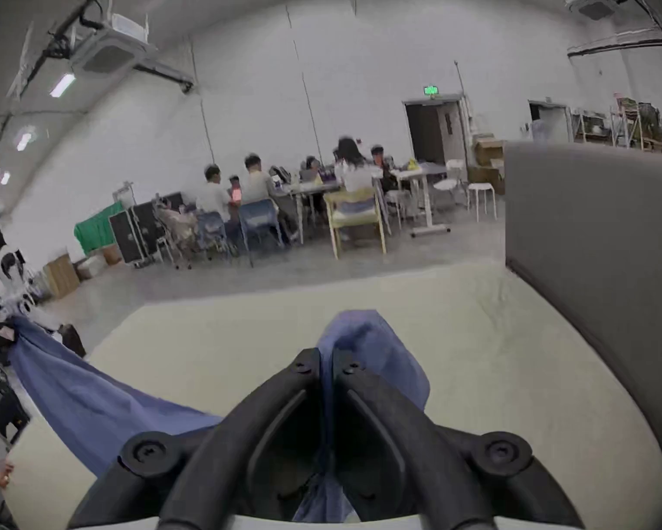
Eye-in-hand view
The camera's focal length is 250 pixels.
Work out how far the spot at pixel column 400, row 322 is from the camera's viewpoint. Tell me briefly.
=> Estimated at 0.76 metres.
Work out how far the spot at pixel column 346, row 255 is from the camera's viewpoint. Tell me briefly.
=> Estimated at 2.74 metres.
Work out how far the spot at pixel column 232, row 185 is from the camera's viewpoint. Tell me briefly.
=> Estimated at 4.32 metres.
